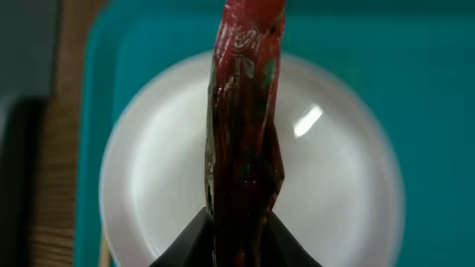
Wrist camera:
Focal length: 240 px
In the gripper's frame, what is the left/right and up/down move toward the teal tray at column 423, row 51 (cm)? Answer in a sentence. The alignment correction needed for the teal tray at column 423, row 51 in the gripper's own frame is 12 centimeters to the right and 6 centimeters up.
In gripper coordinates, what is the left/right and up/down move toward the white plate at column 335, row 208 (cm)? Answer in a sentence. Aligning the claw with the white plate at column 335, row 208 in the end effector's frame takes 6 centimeters to the right and 3 centimeters down.
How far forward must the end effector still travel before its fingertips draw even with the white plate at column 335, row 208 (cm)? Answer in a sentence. To be level with the white plate at column 335, row 208, the gripper must still advance 4 centimeters.
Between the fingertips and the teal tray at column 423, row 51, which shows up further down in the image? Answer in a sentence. In the image, the fingertips appear further down.
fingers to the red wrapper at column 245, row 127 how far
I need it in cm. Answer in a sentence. The Euclidean distance from the gripper fingertips to the red wrapper at column 245, row 127 is 4 centimeters.
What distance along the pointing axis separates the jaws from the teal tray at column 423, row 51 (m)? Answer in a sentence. The axial distance from the jaws to the teal tray at column 423, row 51 is 0.08 meters.
